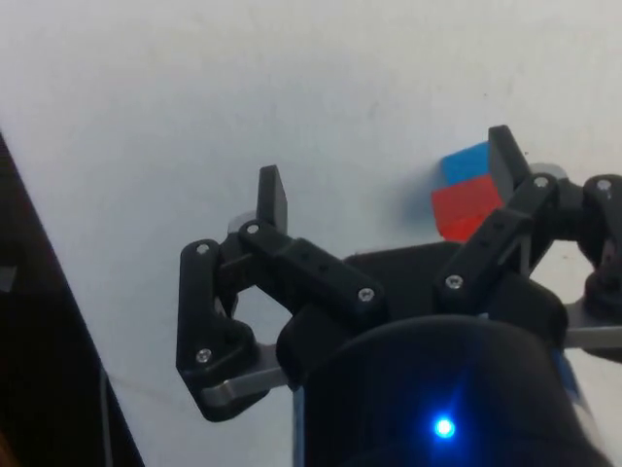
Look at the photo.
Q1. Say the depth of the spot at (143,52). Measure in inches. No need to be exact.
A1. Roughly 17 inches.

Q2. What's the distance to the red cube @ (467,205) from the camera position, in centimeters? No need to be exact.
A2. Estimated at 39 centimeters.

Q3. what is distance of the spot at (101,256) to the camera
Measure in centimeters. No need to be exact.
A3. Looks like 55 centimeters.

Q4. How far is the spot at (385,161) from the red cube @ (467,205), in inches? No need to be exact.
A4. Close to 4 inches.

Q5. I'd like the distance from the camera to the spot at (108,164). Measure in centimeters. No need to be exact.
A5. That's 50 centimeters.

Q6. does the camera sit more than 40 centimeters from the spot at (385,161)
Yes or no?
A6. Yes.

